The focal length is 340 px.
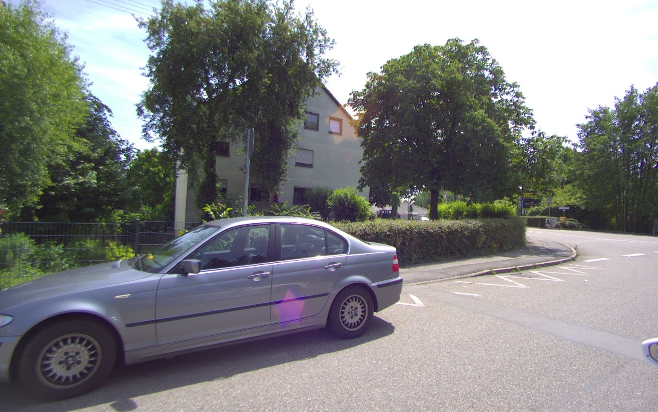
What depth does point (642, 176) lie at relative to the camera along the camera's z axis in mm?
32040

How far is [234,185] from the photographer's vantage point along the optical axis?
2260cm

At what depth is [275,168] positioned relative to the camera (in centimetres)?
1758

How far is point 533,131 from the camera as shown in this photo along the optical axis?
13.9m

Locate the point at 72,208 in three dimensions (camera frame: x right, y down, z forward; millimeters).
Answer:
(-8218, 4, 10696)

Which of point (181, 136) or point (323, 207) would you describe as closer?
point (181, 136)

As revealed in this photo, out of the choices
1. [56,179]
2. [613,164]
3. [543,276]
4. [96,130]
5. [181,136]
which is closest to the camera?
[543,276]

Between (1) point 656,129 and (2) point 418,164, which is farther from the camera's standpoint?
(1) point 656,129

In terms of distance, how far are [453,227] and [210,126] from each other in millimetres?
11992

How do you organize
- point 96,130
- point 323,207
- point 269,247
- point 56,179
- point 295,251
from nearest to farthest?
point 269,247
point 295,251
point 56,179
point 96,130
point 323,207

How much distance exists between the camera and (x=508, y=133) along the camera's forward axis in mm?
15382

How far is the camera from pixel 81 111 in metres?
10.8

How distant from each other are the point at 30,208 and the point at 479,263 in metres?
13.6

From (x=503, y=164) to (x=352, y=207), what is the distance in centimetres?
973

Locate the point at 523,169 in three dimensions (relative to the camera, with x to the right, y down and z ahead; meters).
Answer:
(8.04, -1.57, 14.16)

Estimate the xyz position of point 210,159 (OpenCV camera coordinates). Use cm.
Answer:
(-654, -253, 1822)

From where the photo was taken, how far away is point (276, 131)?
18.1 m

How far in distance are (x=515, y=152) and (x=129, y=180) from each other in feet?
51.3

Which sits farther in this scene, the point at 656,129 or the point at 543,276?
the point at 656,129

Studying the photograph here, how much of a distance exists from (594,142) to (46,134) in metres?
43.5

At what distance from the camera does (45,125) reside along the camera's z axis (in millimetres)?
8360

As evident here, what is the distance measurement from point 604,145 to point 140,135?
40358 mm

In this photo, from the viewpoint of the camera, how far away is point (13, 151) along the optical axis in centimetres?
879
